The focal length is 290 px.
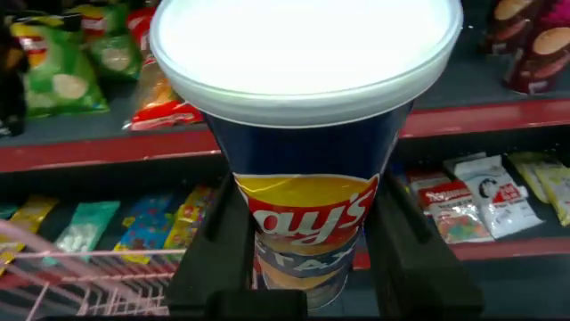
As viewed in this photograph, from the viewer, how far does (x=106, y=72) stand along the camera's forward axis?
60.0cm

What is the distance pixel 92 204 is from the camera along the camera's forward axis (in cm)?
93.2

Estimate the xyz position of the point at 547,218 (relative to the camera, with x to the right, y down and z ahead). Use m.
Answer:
(0.693, 0.127, 0.746)

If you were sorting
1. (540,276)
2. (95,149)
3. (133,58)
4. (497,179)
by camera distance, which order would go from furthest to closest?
(540,276)
(497,179)
(133,58)
(95,149)

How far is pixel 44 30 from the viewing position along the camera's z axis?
0.500 meters

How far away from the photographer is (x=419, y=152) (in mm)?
893

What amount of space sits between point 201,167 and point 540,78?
2.748 feet

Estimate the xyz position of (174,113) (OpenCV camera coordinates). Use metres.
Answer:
(-0.179, -0.091, 0.476)

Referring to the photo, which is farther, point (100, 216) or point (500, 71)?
point (100, 216)

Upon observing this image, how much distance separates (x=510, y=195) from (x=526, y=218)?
0.064 m

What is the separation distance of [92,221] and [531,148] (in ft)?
4.552

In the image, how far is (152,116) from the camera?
47.9 centimetres

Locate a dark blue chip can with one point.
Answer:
[307, 178]

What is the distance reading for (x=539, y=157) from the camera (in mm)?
874

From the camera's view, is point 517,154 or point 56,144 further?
point 517,154

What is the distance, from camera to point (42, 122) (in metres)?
0.547

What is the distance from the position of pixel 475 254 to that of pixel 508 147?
0.395 meters

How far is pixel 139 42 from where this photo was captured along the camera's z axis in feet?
1.783
